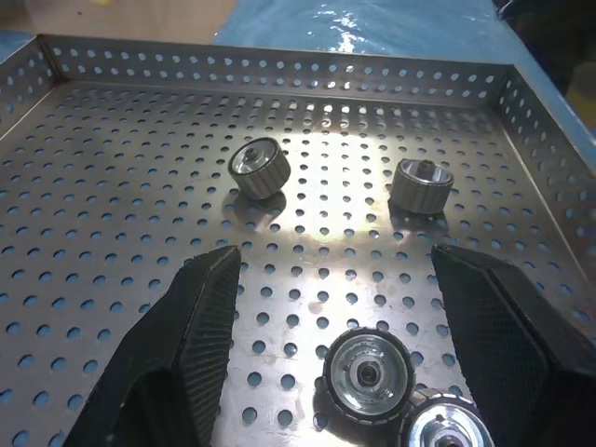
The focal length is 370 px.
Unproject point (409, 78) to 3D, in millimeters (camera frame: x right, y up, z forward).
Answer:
(95, 124, 305)

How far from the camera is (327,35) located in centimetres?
40.4

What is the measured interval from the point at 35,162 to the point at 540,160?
354mm

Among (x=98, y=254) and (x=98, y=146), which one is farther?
(x=98, y=146)

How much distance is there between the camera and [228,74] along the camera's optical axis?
1.027 ft

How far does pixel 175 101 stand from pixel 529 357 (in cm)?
31.4

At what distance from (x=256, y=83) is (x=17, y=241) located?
21.2cm

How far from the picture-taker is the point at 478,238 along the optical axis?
0.218 metres

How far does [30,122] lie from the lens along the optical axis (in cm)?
28.8

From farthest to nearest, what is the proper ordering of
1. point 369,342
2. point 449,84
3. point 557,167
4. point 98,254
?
1. point 449,84
2. point 557,167
3. point 98,254
4. point 369,342

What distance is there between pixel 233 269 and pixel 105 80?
0.310 meters

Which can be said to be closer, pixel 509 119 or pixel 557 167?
pixel 557 167

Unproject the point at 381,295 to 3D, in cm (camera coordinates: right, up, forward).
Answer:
(4.4, -3.7, 19.0)

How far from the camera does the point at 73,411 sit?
150 mm

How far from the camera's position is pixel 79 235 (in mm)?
212

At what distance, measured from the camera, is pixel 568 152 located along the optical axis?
0.223 meters

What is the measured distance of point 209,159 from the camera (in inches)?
10.22

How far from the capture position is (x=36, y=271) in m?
0.196

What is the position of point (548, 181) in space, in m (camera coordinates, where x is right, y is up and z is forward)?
(0.168, 0.030, 0.241)

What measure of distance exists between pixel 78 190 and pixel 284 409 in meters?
0.191

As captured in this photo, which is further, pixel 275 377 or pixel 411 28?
pixel 411 28

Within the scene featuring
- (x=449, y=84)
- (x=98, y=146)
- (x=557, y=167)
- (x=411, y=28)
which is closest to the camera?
(x=557, y=167)

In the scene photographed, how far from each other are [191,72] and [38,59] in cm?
13.0
